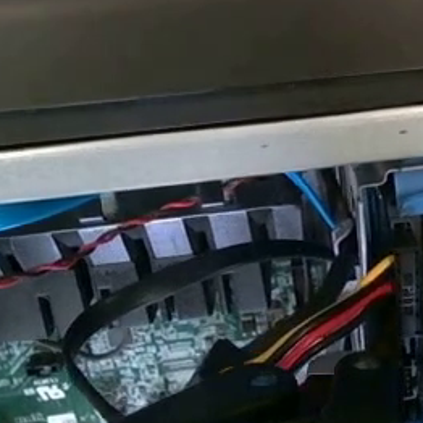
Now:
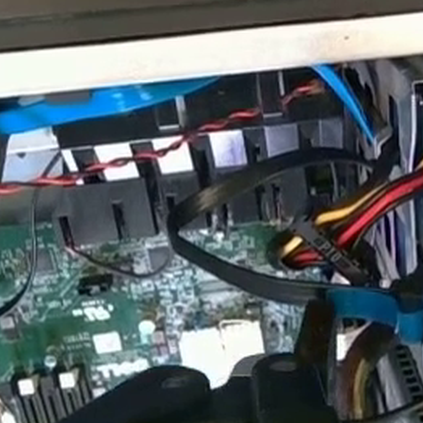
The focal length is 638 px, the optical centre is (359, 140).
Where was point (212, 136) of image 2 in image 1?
[148, 225]
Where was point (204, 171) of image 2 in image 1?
[143, 262]
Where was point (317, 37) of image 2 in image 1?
[227, 145]
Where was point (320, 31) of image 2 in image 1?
[231, 137]
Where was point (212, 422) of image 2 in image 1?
on the gripper
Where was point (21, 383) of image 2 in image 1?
out of view
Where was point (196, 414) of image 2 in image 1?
on the gripper
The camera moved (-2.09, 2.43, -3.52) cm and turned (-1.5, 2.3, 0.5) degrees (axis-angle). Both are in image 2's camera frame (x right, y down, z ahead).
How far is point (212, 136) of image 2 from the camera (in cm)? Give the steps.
Same point in image 1: (148, 225)
Lens distortion: small
With the camera's turn undone = (148, 225) rotated by (1.5, -2.3, -0.5) degrees = (121, 211)
Disparity in x = 121 - 212 = -91 px
Pixels from centre = 121 - 359 = -238 px
Depth = (focal length * move right - pixels from centre * move ahead) / disparity = (638 * (-2.09) - (-238) * (-3.52)) / (-91) = (-1333.42 - 837.76) / (-91) = -2171.18 / (-91) = 23.9 cm
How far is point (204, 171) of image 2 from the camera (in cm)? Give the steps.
Same point in image 1: (143, 262)
Lens distortion: small
With the camera's turn undone = (143, 262) rotated by (1.5, -2.3, -0.5) degrees = (116, 248)
Disparity in x = 116 - 204 = -88 px
Pixels from centre = 116 - 359 = -243 px
Depth = (focal length * move right - pixels from centre * move ahead) / disparity = (638 * (-2.09) - (-243) * (-3.52)) / (-88) = (-1333.42 - 855.36) / (-88) = -2188.78 / (-88) = 24.9 cm
